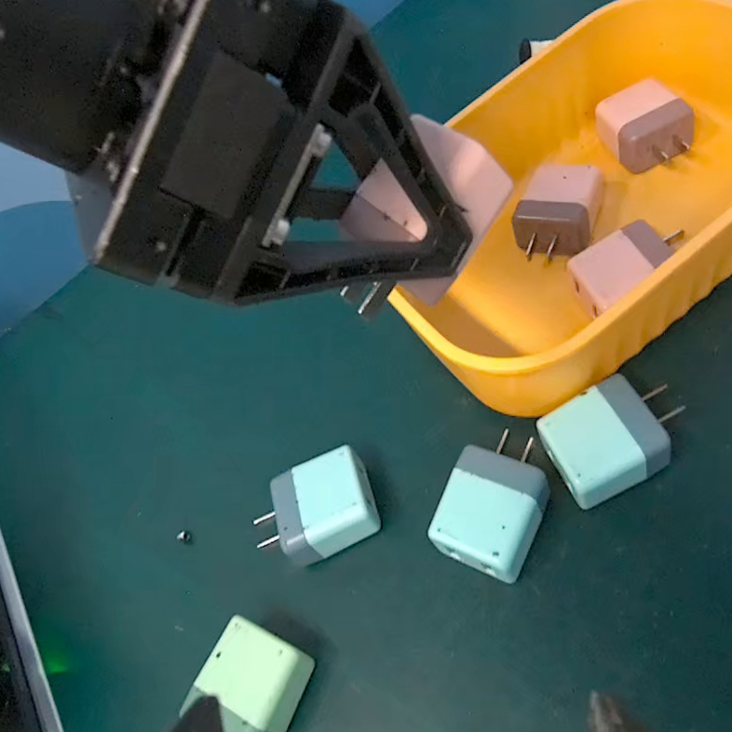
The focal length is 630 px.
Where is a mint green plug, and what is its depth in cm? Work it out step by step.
Pixel: (257, 671)
Edges: (201, 669), (292, 718)
Apparent size = √((292 - 201)² + (718 - 669)²) = 103 px
Physical size ≈ 4.6 cm
Distance from the camera = focal length · physical size / apparent size = 630 · 4.6 / 103 = 28.1 cm
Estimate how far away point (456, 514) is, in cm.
28.4
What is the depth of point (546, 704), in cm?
25.7
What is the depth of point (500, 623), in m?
0.280
